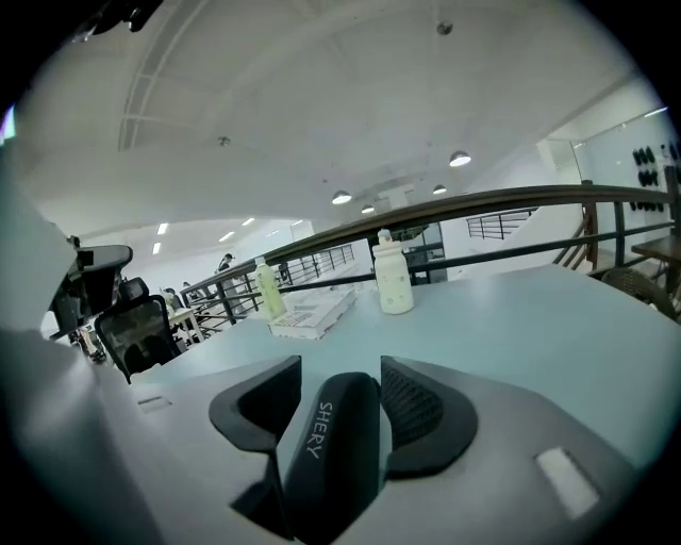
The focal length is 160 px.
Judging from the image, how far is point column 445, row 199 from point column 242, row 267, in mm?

1214 mm.

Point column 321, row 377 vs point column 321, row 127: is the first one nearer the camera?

Yes.

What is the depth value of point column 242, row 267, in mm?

1036 mm.

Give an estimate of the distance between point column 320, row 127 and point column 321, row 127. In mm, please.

24 mm.

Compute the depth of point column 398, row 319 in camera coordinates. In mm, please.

349 mm.

